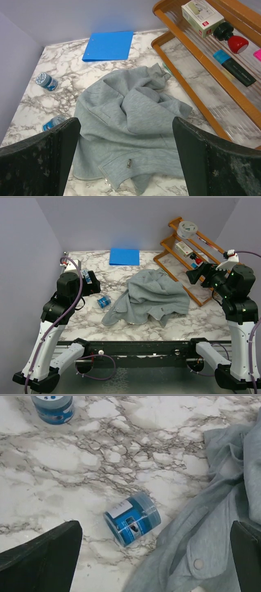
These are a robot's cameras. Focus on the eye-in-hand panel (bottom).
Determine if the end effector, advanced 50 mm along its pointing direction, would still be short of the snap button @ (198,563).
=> yes
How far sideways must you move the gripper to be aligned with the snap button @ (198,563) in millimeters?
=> Just about 53 mm right.
